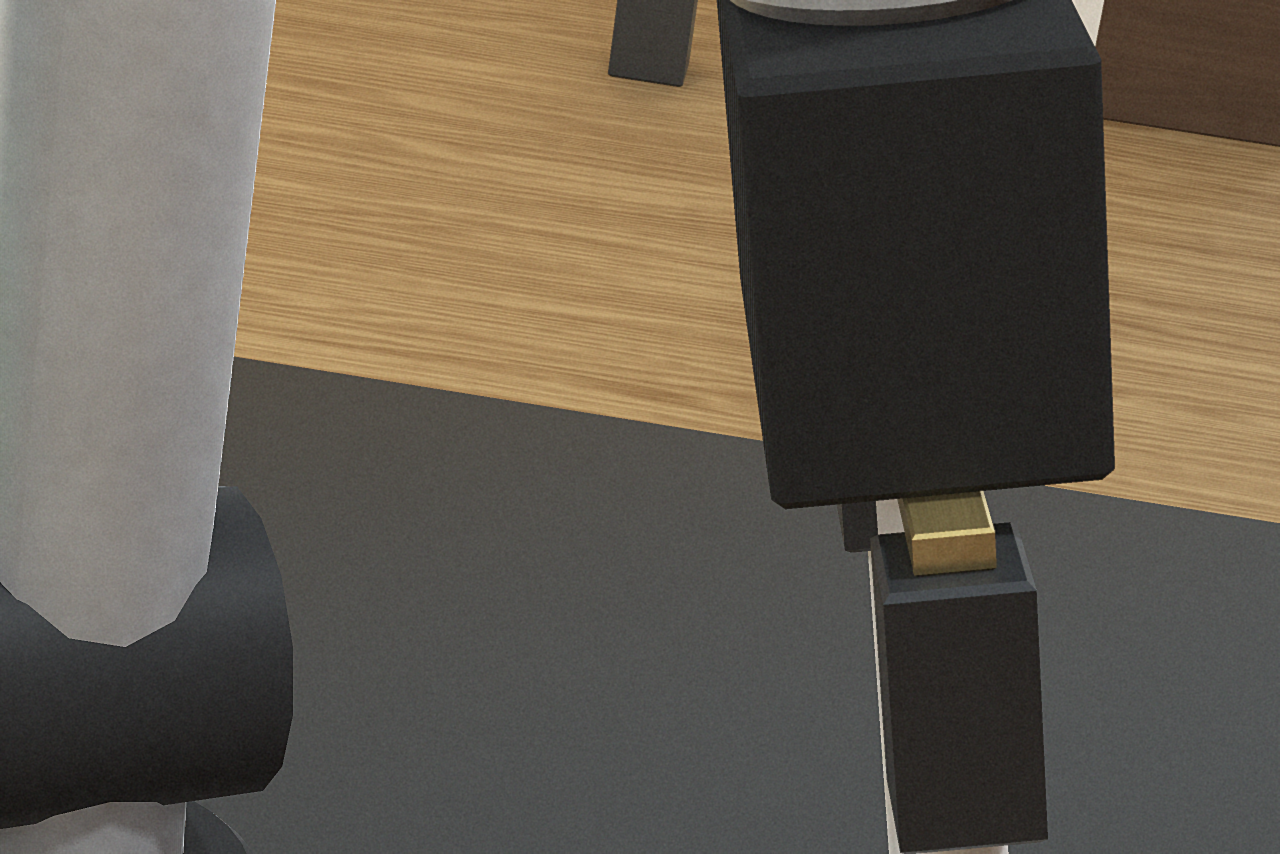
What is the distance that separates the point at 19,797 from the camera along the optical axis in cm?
87.7

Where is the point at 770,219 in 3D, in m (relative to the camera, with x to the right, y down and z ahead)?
(0.016, -0.026, 0.399)

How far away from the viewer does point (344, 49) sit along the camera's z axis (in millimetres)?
3853

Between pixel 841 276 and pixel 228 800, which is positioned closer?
pixel 841 276

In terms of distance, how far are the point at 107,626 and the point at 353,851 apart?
19.1cm

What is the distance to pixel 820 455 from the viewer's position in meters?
0.412

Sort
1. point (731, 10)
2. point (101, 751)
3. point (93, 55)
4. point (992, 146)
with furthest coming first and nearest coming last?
point (101, 751) > point (93, 55) > point (731, 10) > point (992, 146)

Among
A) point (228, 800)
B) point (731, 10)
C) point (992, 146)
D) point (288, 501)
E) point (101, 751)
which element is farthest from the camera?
point (288, 501)

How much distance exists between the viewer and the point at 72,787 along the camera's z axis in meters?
0.883

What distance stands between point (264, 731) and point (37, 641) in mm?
72

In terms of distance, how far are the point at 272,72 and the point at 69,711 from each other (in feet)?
9.627

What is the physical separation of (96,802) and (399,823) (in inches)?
6.90

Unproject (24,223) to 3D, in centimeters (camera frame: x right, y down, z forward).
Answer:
(-15.5, -5.1, 81.6)

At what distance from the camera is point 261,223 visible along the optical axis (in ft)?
10.963

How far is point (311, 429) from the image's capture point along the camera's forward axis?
4.285ft

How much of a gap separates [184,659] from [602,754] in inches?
10.12

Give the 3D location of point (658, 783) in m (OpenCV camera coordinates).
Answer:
(0.006, 0.121, 1.096)

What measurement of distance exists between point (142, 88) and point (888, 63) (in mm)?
426

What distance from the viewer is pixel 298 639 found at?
3.783 ft

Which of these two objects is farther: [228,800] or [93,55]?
[228,800]

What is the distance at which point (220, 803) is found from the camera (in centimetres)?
105.1

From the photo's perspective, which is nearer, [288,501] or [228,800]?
[228,800]

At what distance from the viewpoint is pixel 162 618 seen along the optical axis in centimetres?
88.0
